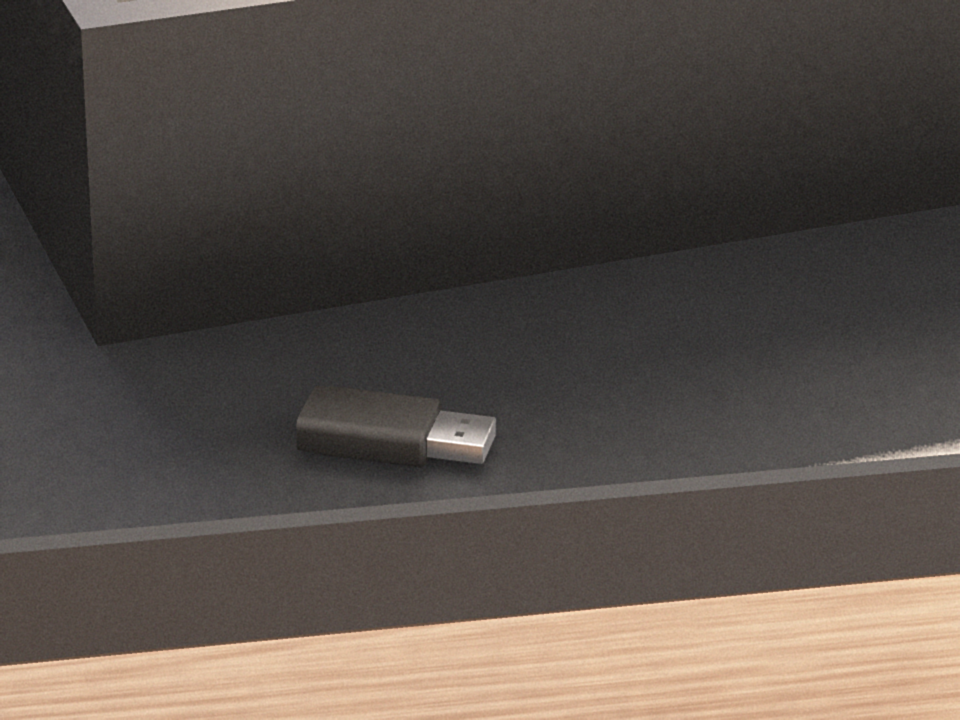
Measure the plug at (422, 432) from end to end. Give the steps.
Actual size ≈ 4.0 cm
Opposite edges: (298, 417), (492, 441)
Size in pixels = √((492 − 298)² + (441 − 417)²) = 195 px
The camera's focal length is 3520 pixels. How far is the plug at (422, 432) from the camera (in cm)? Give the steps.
Distance = focal length × actual size ÷ size in pixels = 3520 × 4.0 ÷ 195 = 72.2 cm
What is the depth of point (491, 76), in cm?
76.6
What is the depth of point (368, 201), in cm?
77.0
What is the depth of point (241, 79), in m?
0.74
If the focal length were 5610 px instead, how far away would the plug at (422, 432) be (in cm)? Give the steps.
Distance = focal length × actual size ÷ size in pixels = 5610 × 4.0 ÷ 195 = 115.1 cm
